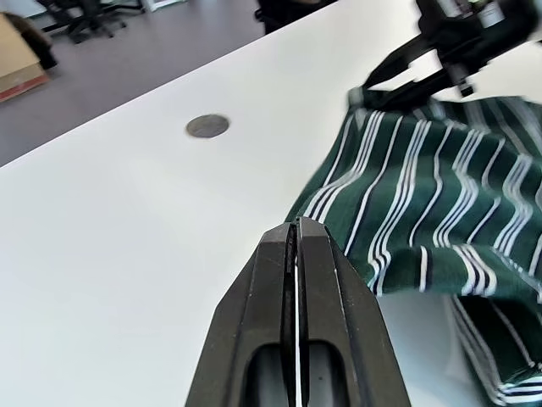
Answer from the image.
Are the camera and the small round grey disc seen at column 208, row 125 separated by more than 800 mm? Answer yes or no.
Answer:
no
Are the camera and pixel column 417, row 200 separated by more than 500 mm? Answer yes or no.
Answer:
no
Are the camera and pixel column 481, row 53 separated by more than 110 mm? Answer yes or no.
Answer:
yes
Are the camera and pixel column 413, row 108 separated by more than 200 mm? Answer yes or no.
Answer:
yes
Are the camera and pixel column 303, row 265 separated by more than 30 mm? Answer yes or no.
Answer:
yes
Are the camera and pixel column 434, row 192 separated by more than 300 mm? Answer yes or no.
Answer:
no
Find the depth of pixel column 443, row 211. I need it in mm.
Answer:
Pixel column 443, row 211 sits 184 mm from the camera.
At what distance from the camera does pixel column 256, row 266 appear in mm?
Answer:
The z-distance from the camera to pixel column 256, row 266 is 69 mm.
